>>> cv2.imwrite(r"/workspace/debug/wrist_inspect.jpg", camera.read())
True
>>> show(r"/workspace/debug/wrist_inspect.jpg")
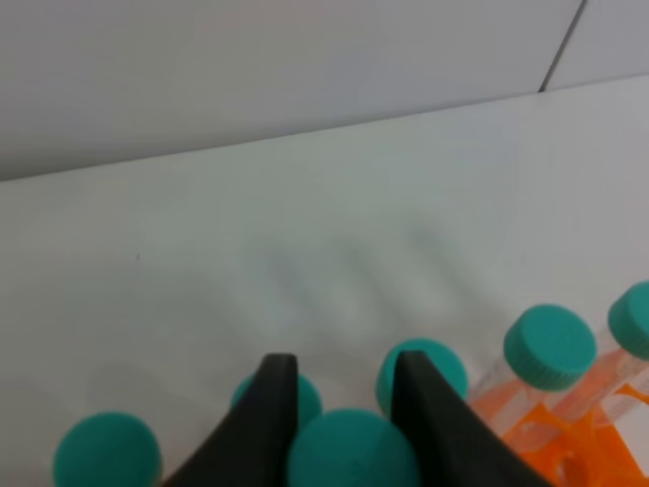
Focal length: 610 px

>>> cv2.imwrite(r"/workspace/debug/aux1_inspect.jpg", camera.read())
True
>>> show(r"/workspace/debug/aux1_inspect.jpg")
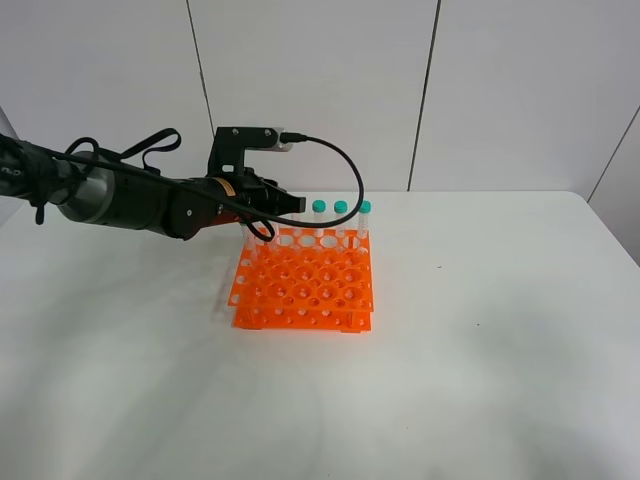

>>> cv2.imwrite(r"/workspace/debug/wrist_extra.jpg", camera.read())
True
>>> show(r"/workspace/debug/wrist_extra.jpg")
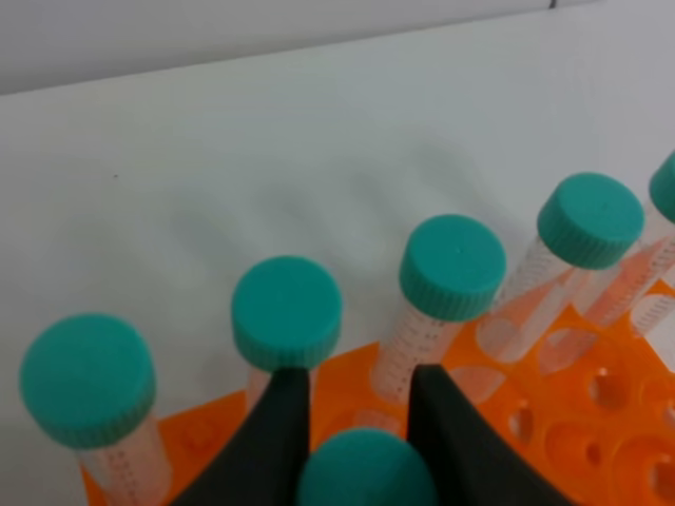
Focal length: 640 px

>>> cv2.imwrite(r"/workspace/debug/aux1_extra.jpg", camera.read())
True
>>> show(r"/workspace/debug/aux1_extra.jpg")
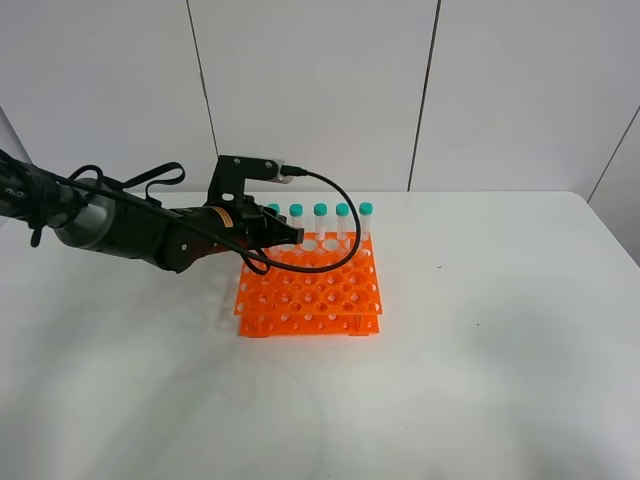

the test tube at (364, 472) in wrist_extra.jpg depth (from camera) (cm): 9.9
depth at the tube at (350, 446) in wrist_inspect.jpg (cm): 10.1
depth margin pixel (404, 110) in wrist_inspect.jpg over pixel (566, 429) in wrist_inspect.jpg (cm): 16.3
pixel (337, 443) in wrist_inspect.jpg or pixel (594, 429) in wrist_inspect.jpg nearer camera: pixel (337, 443) in wrist_inspect.jpg
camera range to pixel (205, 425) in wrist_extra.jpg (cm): 17.3
